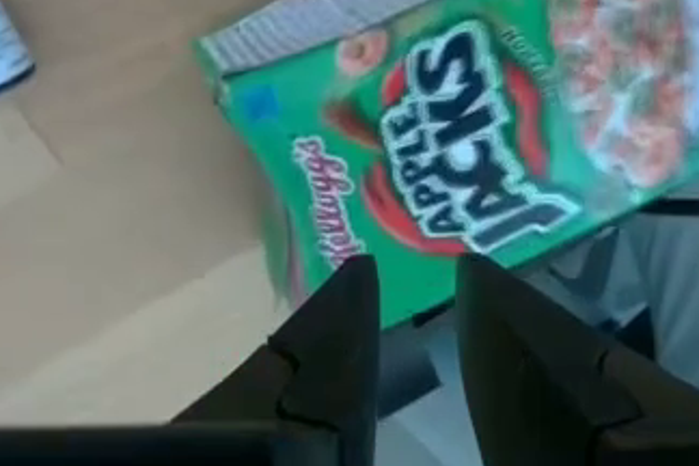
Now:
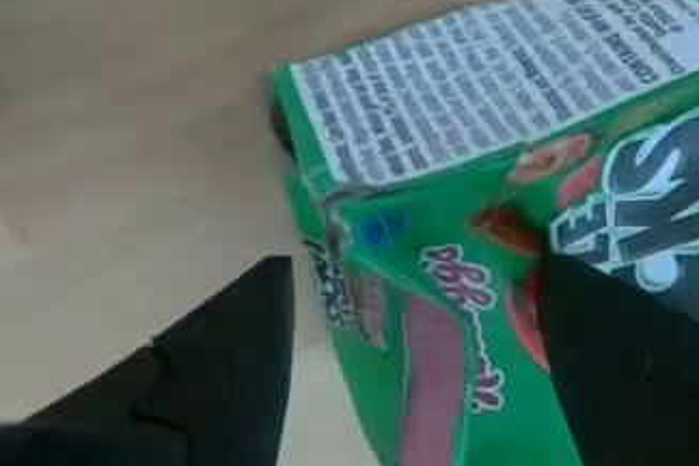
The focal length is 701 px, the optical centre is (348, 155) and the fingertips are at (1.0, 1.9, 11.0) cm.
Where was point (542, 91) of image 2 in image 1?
[353, 16]
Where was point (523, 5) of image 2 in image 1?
out of view
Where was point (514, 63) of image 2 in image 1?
[337, 9]
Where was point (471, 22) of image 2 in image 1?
out of view
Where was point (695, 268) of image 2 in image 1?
[485, 150]
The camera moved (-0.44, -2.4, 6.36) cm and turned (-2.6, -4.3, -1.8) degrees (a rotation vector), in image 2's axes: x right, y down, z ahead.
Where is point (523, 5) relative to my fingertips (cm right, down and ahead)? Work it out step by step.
Match in image 1: out of view, so can't triangulate
Depth ≈ 10.9 cm
Right of the camera = (x − centre x) × depth ÷ focal length = (523 − 348) × 10.9 ÷ 701 = 2.7 cm
Down from the camera = (y − centre y) × depth ÷ focal length = (5 − 155) × 10.9 ÷ 701 = -2.3 cm
From the fingertips = (right, down, depth) − fingertips = (2.7, -2.3, 10.9) − (1.0, 1.9, 11.0) = (1.7, -4.2, -0.1) cm
Is that point where the fingertips would close? no
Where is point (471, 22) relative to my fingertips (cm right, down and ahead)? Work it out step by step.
Match in image 1: out of view, so can't triangulate
Depth ≈ 10.9 cm
Right of the camera = (x − centre x) × depth ÷ focal length = (471 − 348) × 10.9 ÷ 701 = 1.9 cm
Down from the camera = (y − centre y) × depth ÷ focal length = (22 − 155) × 10.9 ÷ 701 = -2.1 cm
From the fingertips = (right, down, depth) − fingertips = (1.9, -2.1, 10.9) − (1.0, 1.9, 11.0) = (0.9, -4.0, -0.1) cm
Is that point where the fingertips would close? no
